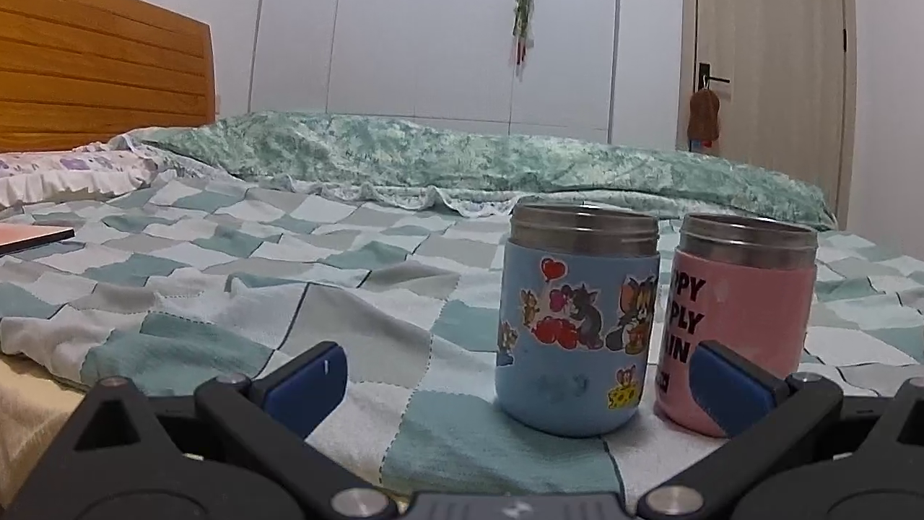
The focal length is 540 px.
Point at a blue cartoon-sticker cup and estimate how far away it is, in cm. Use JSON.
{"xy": [580, 270], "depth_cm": 24.9}
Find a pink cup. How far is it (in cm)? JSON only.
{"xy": [740, 276], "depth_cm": 25.0}
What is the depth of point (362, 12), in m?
2.333
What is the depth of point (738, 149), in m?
2.327
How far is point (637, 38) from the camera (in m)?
2.295
